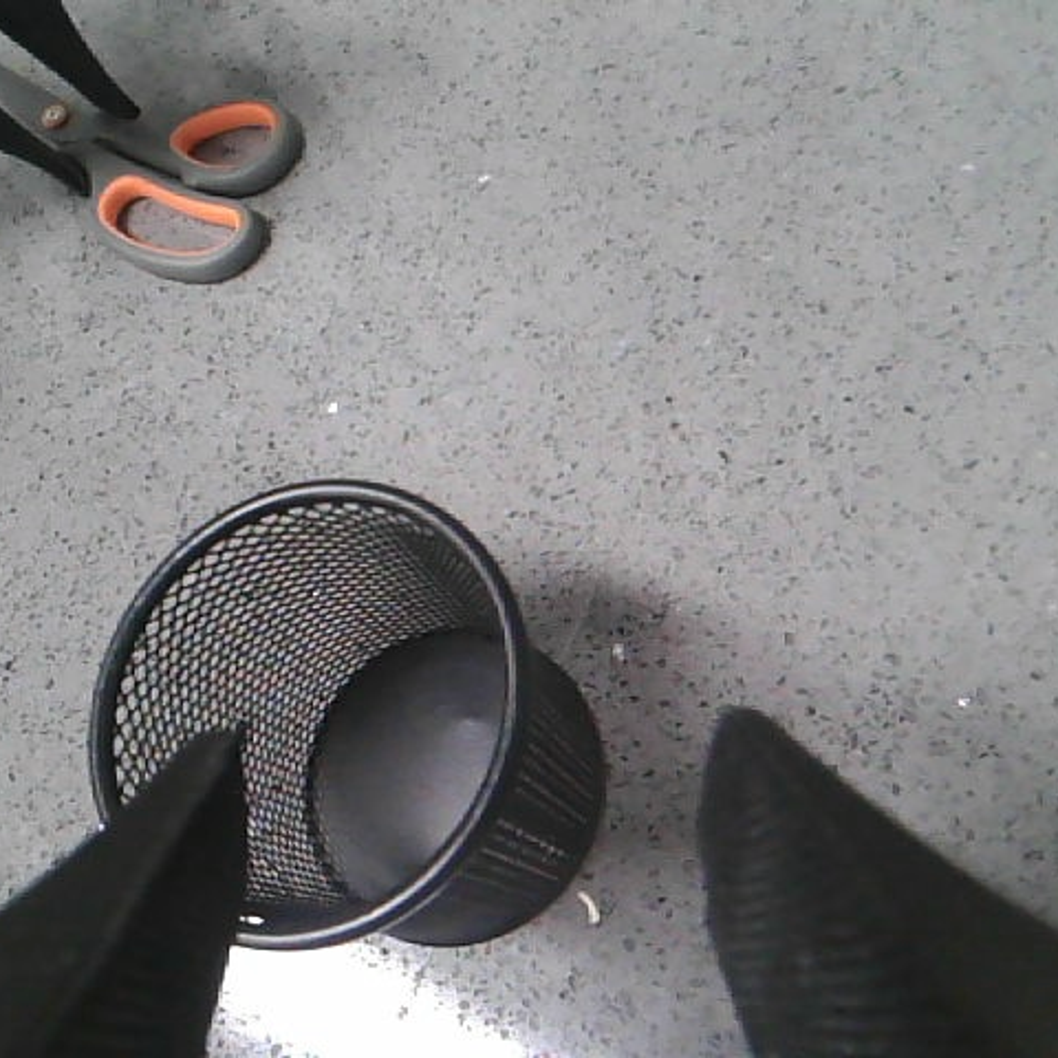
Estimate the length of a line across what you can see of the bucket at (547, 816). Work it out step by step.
Actual span ≈ 12.1 cm
Edges: (162, 565), (543, 909)
Span in pixels = sqrt((543 - 162)^2 + (909 - 565)^2) = 513 px
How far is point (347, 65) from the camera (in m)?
0.412
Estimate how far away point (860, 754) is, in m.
0.263
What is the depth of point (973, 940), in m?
0.071
